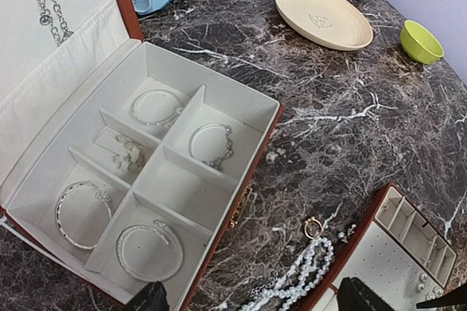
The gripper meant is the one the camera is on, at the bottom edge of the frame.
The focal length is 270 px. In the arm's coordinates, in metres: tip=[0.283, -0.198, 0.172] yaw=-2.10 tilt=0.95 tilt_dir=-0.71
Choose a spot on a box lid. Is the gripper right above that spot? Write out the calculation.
Box lid: pixel (41, 72)
Spot straight below the gripper: (211, 292)
Error right in the picture ≈ -0.169 m
Error up in the picture ≈ 0.151 m
Picture right, in the arm's axes = (cos(yaw), sin(yaw)) = (cos(-2.10), sin(-2.10)) = (-0.505, -0.863)
Picture up, in the arm's axes = (-sin(yaw), cos(yaw)) = (0.863, -0.505)
Move = error right × picture right + error up × picture up = -0.169 × (-0.505, -0.863) + 0.151 × (0.863, -0.505) = (0.216, 0.070) m
Goal = tip + move = (0.283, -0.198) + (0.216, 0.070) = (0.499, -0.128) m
Length of the move = √(0.216² + 0.070²) = 0.227 m
Lined up (within 0.02 m)? 0.227 ≥ 0.02, so no
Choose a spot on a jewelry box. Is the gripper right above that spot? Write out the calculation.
Jewelry box: pixel (133, 145)
Spot straight below the gripper: (211, 292)
Error right in the picture ≈ -0.089 m
Error up in the picture ≈ 0.138 m
Picture right, in the arm's axes = (cos(yaw), sin(yaw)) = (cos(-2.10), sin(-2.10)) = (-0.505, -0.863)
Picture up, in the arm's axes = (-sin(yaw), cos(yaw)) = (0.863, -0.505)
Move = error right × picture right + error up × picture up = -0.089 × (-0.505, -0.863) + 0.138 × (0.863, -0.505) = (0.164, 0.007) m
Goal = tip + move = (0.283, -0.198) + (0.164, 0.007) = (0.447, -0.191) m
Length of the move = √(0.164² + 0.007²) = 0.164 m
Lined up (within 0.02 m)? 0.164 ≥ 0.02, so no
